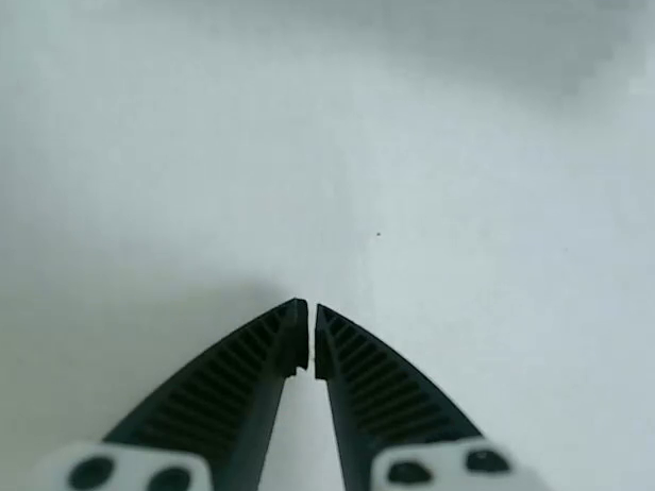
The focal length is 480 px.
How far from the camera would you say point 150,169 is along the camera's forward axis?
130 millimetres

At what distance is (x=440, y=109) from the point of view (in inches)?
5.56

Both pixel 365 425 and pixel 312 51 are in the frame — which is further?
pixel 312 51

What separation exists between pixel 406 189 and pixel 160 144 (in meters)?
0.070

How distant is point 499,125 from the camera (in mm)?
144

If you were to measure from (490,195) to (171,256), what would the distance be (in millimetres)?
93

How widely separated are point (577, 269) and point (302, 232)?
0.279ft

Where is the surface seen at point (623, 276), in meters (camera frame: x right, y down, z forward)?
(0.092, 0.010, 0.149)

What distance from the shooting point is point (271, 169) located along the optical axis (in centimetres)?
13.5

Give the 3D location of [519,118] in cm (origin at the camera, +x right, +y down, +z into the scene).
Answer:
(5.8, -3.8, 14.5)

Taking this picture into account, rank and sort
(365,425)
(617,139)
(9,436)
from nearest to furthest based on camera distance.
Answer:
(365,425) → (9,436) → (617,139)

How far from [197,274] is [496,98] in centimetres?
10.2

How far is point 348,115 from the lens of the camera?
0.453 feet

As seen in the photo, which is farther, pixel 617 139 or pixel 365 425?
pixel 617 139

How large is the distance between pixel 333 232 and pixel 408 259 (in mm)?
23

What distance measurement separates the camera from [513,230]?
0.143m

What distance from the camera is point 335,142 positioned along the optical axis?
5.41 inches

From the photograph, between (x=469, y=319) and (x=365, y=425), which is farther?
(x=469, y=319)

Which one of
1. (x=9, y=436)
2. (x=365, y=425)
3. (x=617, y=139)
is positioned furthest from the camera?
(x=617, y=139)

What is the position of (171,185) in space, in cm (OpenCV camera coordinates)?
(-4.2, -1.6, 13.1)

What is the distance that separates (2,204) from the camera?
124 millimetres

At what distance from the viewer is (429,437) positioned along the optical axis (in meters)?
0.086
